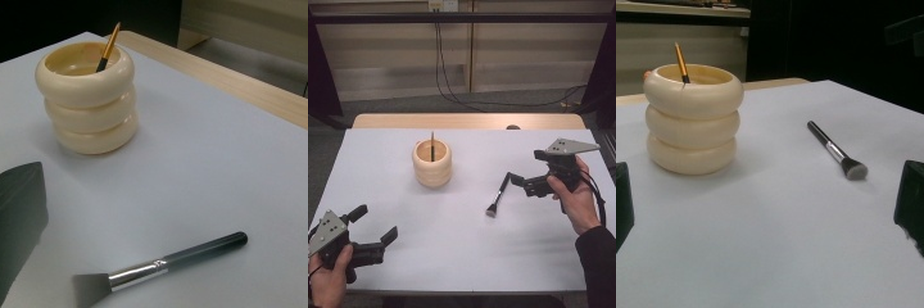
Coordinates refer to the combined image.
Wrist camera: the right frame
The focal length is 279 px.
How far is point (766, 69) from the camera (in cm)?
154.9
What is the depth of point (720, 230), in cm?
23.9
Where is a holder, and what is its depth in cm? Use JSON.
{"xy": [693, 118], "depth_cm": 26.4}
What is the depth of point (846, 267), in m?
0.219
